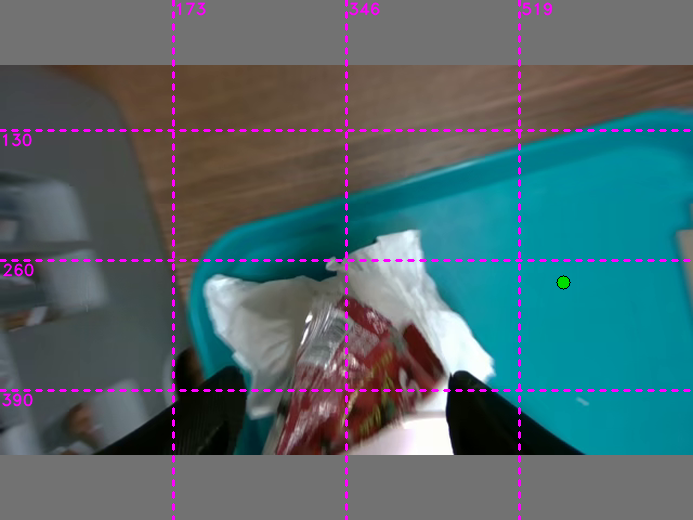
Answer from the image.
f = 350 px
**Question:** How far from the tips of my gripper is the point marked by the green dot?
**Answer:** Around 15.7cm

